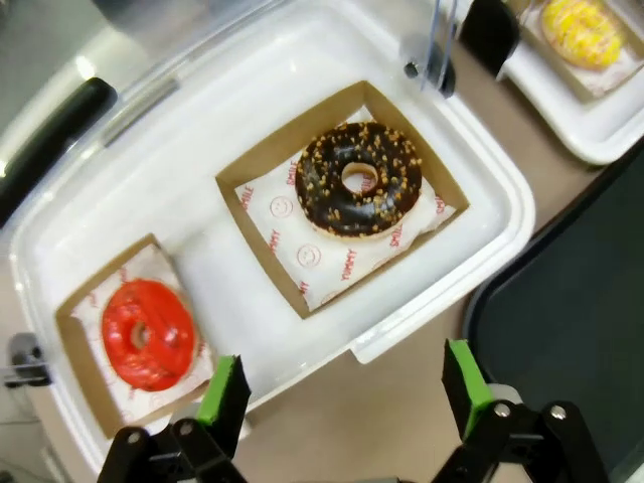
Which border of the frame, right or left, lies nearest the yellow donut at [580, 30]? -> Right
Which is safer from a crop that removes the top part of the photo, the yellow donut at [580, 30] or the chocolate donut at [372, 148]? -> The chocolate donut
Suppose the robot picks up the chocolate donut at [372, 148], then the yellow donut at [580, 30]. Which way does its hand move between the picks, right or left? -> Right
If each half of the frame held a separate inventory, which half's inventory, right or left, would contain the black tray at [553, 327]? -> Right
